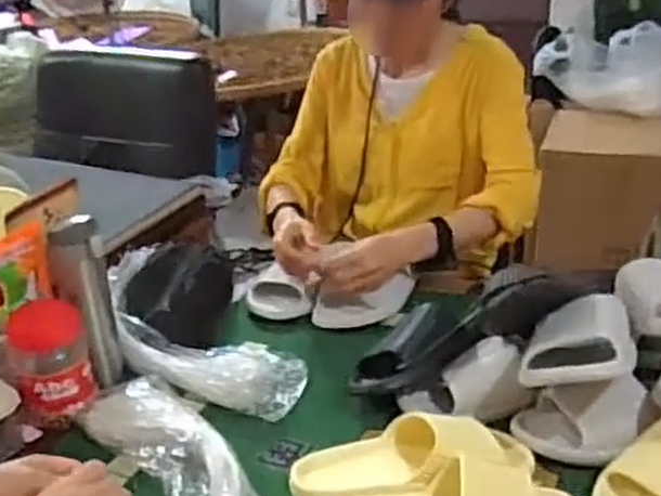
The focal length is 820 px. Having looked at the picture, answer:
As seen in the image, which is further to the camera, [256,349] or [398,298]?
[398,298]

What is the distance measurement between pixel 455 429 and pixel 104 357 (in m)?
0.459

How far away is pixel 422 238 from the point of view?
1.150 m

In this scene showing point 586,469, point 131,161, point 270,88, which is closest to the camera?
point 586,469

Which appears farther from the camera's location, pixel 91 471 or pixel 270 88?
pixel 270 88

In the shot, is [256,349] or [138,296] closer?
[256,349]

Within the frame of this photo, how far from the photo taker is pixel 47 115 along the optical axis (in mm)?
1781

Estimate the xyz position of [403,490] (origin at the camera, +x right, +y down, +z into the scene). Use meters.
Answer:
(0.070, 0.234, 0.785)

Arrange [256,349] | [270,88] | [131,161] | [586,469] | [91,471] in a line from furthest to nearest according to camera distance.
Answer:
[270,88] > [131,161] > [256,349] > [586,469] > [91,471]

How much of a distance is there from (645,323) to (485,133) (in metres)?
0.475

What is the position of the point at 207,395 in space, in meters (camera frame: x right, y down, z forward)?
(-0.149, 0.179, 0.975)

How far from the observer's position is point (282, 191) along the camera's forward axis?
133.1 cm

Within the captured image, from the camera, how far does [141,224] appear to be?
1223 mm

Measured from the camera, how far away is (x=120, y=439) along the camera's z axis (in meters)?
0.898

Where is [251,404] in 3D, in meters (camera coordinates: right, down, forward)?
(-0.092, 0.183, 0.943)

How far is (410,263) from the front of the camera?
1155 millimetres

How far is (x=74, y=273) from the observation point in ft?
3.248

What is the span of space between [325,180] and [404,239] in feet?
0.963

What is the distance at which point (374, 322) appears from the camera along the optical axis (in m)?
1.112

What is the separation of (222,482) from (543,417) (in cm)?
33.8

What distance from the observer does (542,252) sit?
2052 mm

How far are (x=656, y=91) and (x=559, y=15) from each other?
373 mm

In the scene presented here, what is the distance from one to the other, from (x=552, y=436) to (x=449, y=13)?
653 millimetres
